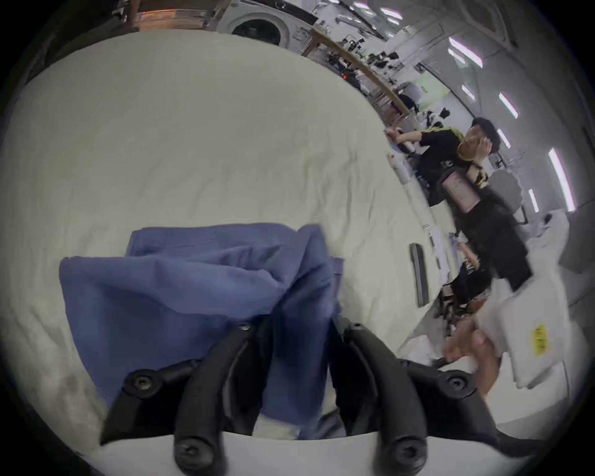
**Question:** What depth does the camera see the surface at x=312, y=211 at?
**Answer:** 23.7 centimeters

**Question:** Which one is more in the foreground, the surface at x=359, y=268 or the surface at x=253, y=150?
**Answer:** the surface at x=253, y=150

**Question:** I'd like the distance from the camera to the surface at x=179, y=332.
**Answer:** 11.0 centimeters

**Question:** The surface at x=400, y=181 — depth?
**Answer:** 51.0 centimeters

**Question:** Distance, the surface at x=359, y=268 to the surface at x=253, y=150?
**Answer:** 22.7 centimeters

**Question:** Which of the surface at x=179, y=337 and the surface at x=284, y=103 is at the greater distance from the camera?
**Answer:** the surface at x=284, y=103

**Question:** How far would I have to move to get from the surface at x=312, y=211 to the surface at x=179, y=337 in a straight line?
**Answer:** 20.9 centimeters

